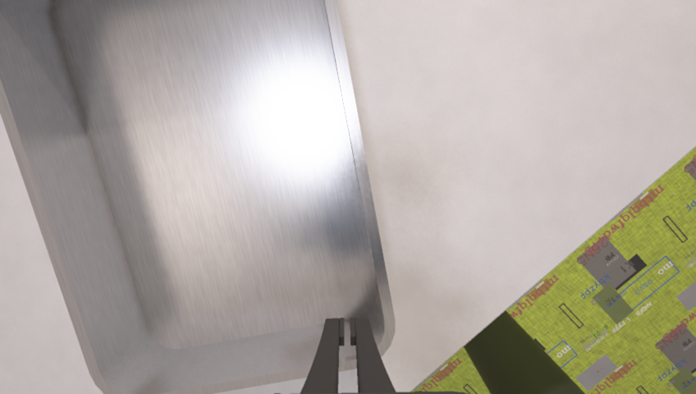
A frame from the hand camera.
Q1. How far from the camera would you say the spot at 322,203 is in centimetres? Just the number.
A1. 18.8

Q2. How far is the spot at 598,168 located from the tray located at 195,185 in centimetres? Just the number.
A2. 22.7

Q3. Say which is more distant from the camera: the spot at 691,350 or the tray located at 195,185.
A3. spot at 691,350

Q4. I want to know how far the spot at 691,350 is from the spot at 29,228. Give it in centimetres. Just the number.
A4. 139.4

Q5. Which has the larger distance to the camera, the spot at 506,382 or the spot at 29,228?
A5. spot at 506,382

Q6. Is the spot at 613,132 less than 40 cm from the camera? (yes/no)
A6. Yes

Q7. Give me the range from the camera to the spot at 598,168. Give it in centimetres. Just the number.
A7. 18.8

Q8. Looking at this photo, what's the depth of the spot at 267,227 in centimetres? Just the number.
A8. 19.0

